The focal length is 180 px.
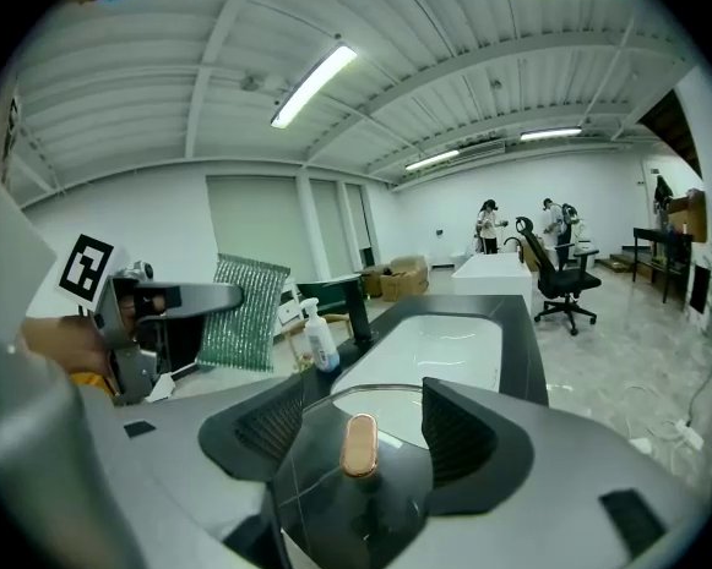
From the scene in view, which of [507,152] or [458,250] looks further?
[458,250]

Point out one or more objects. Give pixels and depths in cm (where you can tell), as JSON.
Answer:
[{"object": "lid", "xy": [335, 519]}, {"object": "knob", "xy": [359, 443], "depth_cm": 15.9}]

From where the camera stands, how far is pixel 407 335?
549mm

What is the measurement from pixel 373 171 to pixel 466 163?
221.0cm

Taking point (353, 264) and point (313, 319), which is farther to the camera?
point (353, 264)

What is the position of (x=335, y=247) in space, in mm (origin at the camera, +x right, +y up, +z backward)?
(-442, 779, -3863)

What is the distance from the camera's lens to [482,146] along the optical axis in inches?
114.72

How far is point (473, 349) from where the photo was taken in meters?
0.396

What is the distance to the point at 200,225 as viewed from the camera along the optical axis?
202.0cm

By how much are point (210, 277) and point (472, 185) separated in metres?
5.622

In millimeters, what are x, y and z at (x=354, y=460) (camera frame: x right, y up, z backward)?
(-2, -175, -141)

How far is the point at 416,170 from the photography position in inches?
173.28

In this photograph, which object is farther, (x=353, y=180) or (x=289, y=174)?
(x=353, y=180)

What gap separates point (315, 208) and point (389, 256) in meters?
2.293

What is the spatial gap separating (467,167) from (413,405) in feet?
16.548

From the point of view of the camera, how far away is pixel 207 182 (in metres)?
2.178

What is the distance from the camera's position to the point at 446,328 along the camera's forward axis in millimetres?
526

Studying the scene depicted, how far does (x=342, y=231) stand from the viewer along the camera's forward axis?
13.146ft
